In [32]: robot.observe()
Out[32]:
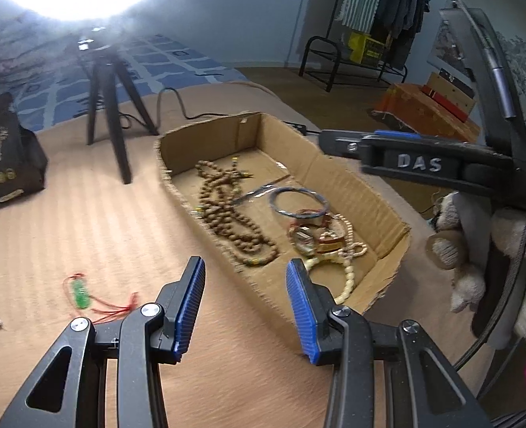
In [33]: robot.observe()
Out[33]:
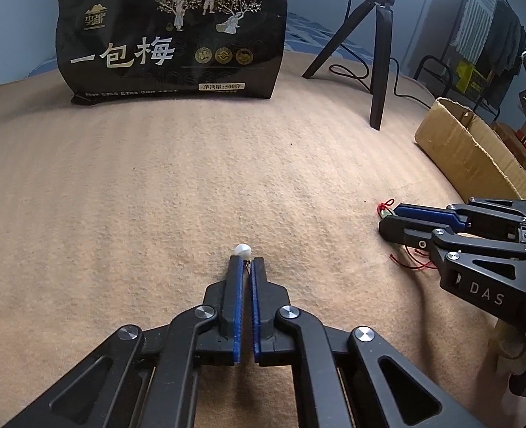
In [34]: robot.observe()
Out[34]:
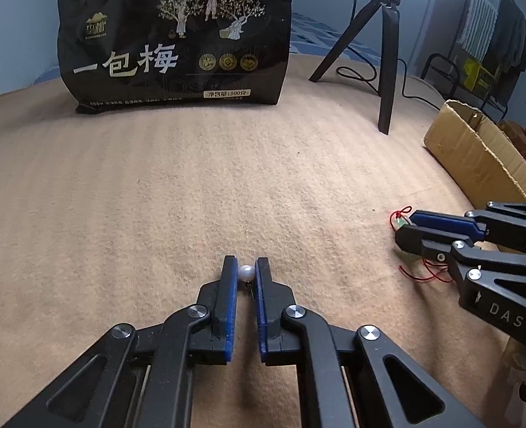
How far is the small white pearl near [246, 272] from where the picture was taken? Around 4.8 inches.
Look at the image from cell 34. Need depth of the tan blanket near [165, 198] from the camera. About 5.7 inches.
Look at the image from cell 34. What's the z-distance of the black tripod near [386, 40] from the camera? Roughly 7.9 inches from the viewpoint.
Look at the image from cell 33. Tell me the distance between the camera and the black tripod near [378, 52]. It's 8.6 inches away.
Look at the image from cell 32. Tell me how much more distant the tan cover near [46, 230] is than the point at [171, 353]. I'd say 5.4 inches.
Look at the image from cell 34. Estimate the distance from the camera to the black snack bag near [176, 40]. Roughly 6.8 inches.
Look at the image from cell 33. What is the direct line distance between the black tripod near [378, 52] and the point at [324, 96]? Somewhere around 3.7 inches.
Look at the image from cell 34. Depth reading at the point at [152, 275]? I'd estimate 4.5 inches.
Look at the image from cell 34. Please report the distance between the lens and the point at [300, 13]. I'd say 43.8 inches.
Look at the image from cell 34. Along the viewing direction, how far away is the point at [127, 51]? Roughly 6.5 inches from the viewpoint.
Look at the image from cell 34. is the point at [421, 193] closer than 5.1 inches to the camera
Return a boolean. False
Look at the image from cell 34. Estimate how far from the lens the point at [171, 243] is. Maybe 5.1 inches.
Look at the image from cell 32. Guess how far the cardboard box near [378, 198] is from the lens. 10.0 inches or so.
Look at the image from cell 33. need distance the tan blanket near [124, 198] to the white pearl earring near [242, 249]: About 3.2 inches apart.
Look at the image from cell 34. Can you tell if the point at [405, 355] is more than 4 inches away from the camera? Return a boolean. False
